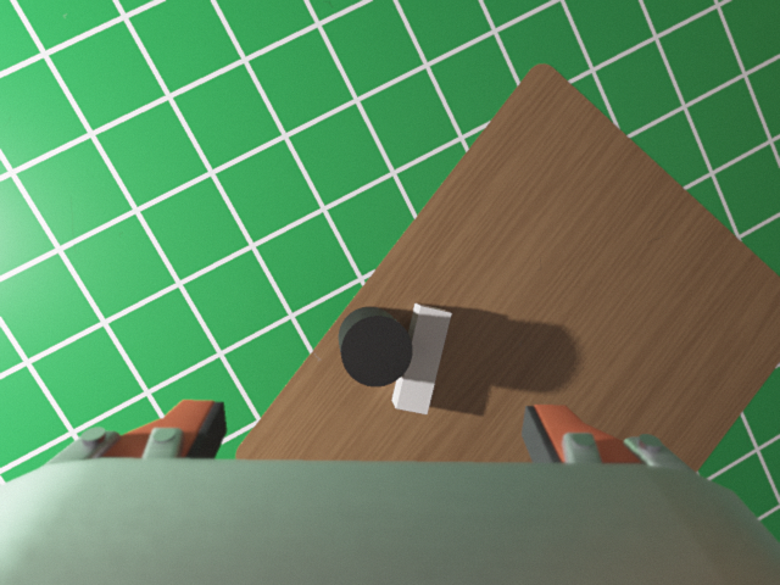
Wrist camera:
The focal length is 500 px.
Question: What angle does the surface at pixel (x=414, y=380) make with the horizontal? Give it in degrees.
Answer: 0°

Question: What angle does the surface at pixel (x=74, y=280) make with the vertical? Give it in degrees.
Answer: 90°

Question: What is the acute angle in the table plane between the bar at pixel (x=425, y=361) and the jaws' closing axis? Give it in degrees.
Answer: 78°

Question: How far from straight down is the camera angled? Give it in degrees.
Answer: 9°

